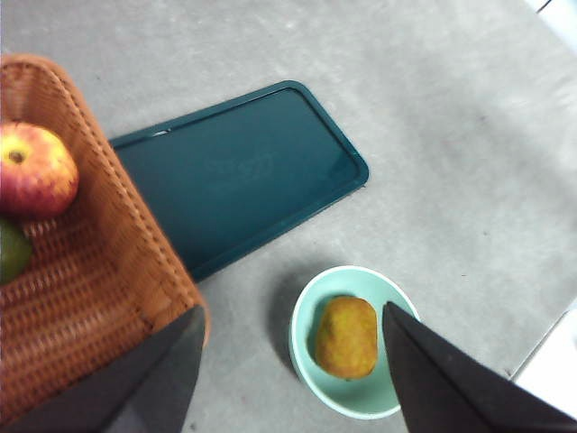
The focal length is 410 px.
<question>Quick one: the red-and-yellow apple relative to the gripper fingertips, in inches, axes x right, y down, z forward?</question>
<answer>[-7.2, -2.4, 6.6]</answer>
